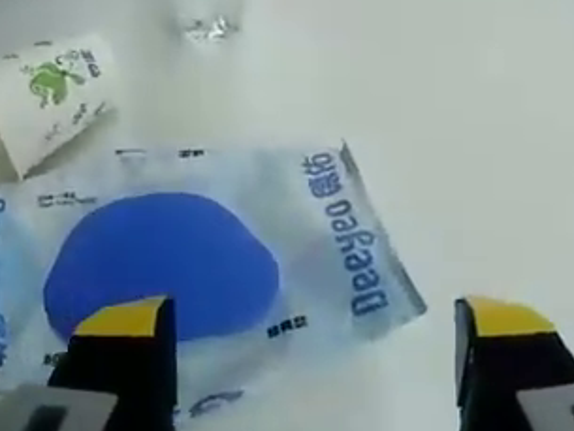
Of the spot at [160, 207] and the spot at [541, 194], the lower depth value goes to the spot at [160, 207].
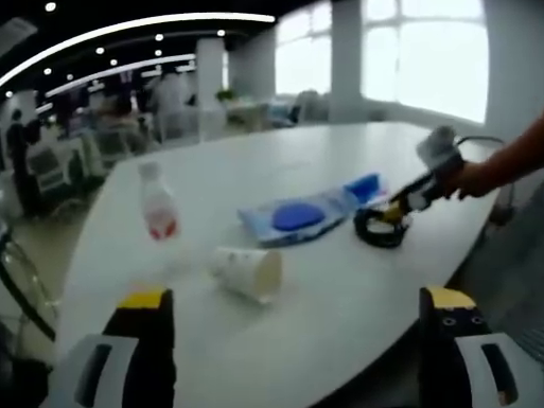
Of the spot at [300, 142] and the spot at [115, 163], the lower depth value goes to the spot at [300, 142].
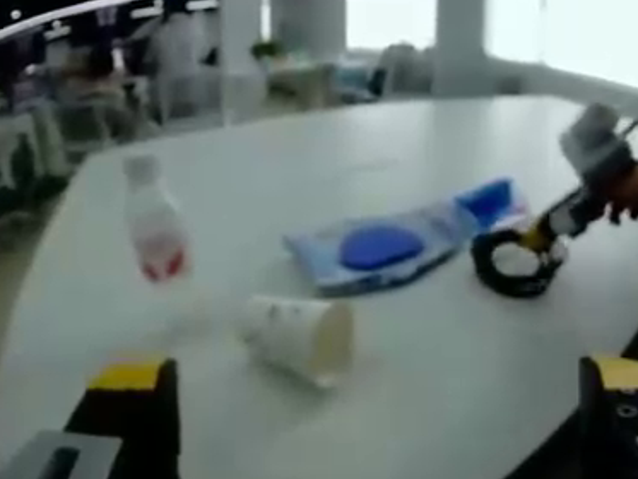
Of the spot at [300, 354] and the spot at [568, 147], the lower depth value goes to the spot at [300, 354].
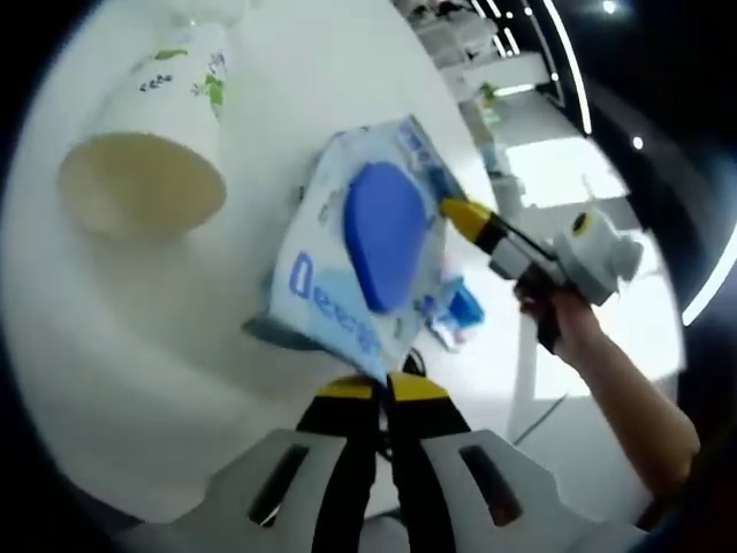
Of the spot at [475, 311] and the spot at [280, 242], the lower depth value goes to the spot at [280, 242].
